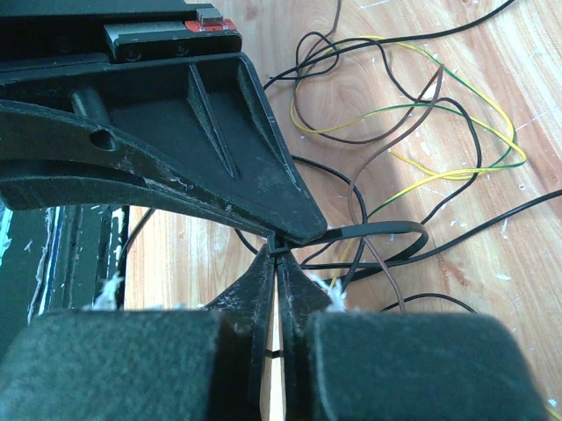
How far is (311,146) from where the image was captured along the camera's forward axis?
0.231m

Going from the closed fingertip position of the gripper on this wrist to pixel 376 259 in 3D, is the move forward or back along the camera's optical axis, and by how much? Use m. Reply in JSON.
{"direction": "forward", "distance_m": 0.038}

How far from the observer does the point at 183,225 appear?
0.784 ft

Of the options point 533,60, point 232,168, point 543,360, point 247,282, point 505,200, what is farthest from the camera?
point 533,60

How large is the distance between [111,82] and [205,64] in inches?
1.31

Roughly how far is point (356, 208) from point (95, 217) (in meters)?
0.205

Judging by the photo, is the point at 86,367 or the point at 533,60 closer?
the point at 86,367

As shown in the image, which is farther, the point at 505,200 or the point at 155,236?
the point at 155,236

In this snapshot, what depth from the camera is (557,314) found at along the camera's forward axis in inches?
6.19

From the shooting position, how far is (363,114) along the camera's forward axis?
0.228 metres

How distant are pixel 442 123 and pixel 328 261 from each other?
4.33 inches

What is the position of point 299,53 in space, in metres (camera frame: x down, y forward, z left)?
(-0.121, 0.265, -0.016)

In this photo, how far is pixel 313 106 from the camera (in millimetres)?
242

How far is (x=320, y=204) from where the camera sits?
8.42 inches

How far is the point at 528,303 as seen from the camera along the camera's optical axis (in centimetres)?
16.2

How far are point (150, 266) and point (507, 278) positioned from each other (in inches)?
8.43

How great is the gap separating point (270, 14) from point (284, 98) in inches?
3.71

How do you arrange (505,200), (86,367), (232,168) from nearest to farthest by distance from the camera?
1. (86,367)
2. (232,168)
3. (505,200)

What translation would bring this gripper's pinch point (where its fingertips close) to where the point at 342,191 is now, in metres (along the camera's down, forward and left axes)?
(-0.030, 0.063, -0.046)

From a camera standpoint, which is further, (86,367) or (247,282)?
(247,282)

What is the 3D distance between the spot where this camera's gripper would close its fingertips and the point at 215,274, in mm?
80

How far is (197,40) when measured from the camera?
122mm

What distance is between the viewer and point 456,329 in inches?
1.28

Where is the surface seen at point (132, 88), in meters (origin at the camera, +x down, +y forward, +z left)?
(-0.041, 0.117, 0.050)

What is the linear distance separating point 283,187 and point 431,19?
199 millimetres

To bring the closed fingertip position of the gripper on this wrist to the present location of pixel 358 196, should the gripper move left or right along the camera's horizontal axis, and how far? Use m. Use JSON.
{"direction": "right", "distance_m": 0.055}

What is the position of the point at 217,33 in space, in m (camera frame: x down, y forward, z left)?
(-0.065, 0.126, 0.023)
